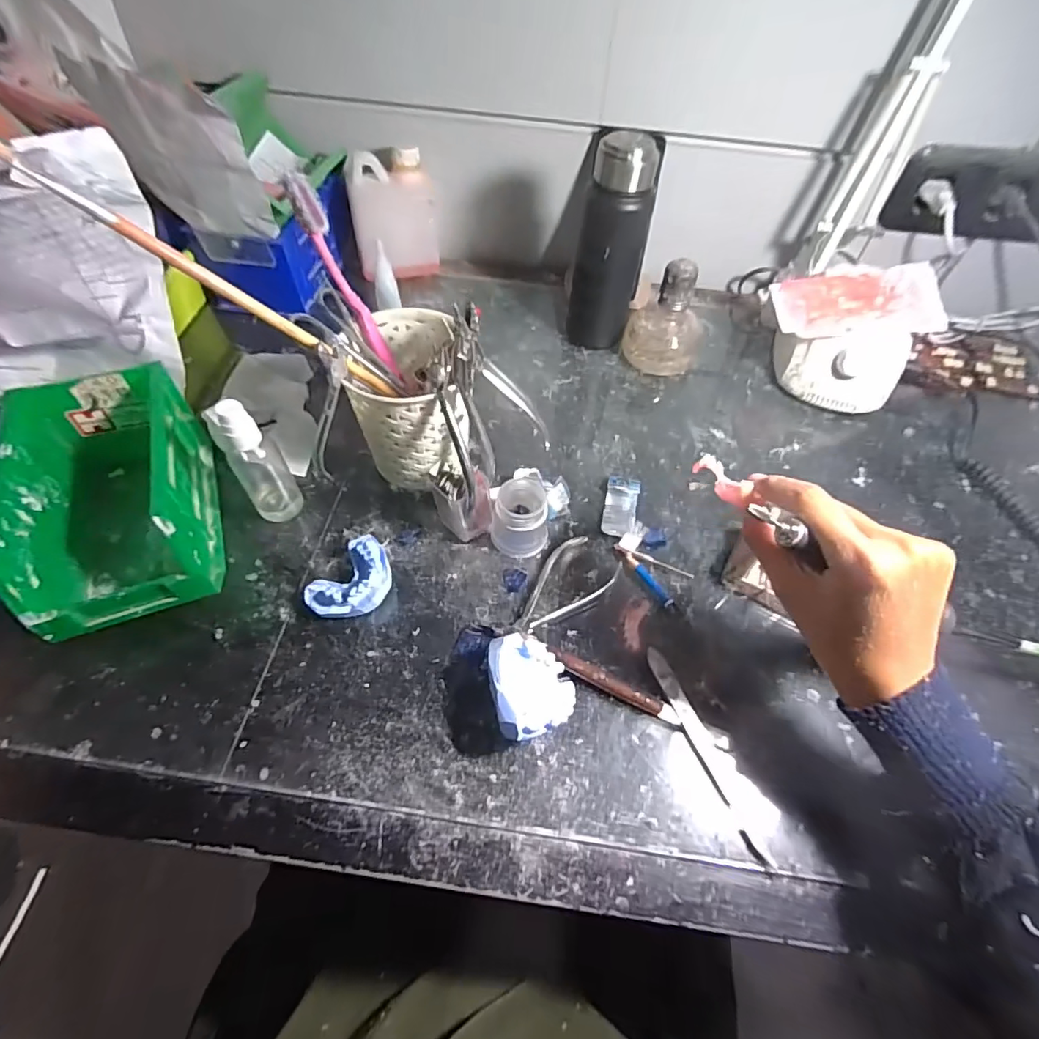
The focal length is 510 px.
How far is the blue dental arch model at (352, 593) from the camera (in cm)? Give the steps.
Opposite edges: (384, 548), (317, 616)
Real size: about 6.9 cm
Size in pixels = sqrt((384 - 317)^2 + (616 - 548)^2) = 95 px
Distance from the camera = focal length * real size / size in pixels = 510 * 6.9 / 95 = 37.0 cm
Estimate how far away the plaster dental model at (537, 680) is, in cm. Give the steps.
Opposite edges: (517, 631), (517, 742)
Real size: about 7.1 cm
Size in pixels = 742 - 631 = 111 px
Distance from the camera = focal length * real size / size in pixels = 510 * 7.1 / 111 = 32.6 cm
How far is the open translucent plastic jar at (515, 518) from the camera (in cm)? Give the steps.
Opposite edges: (520, 478), (520, 559)
Real size: about 6.2 cm
Size in pixels = 559 - 478 = 81 px
Distance from the camera = focal length * real size / size in pixels = 510 * 6.2 / 81 = 39.0 cm
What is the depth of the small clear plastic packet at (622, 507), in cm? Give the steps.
Opposite edges: (624, 478), (614, 537)
Real size: about 5.0 cm
Size in pixels = sqrt((624 - 614)^2 + (537 - 478)^2) = 60 px
Distance from the camera = focal length * real size / size in pixels = 510 * 5.0 / 60 = 42.5 cm
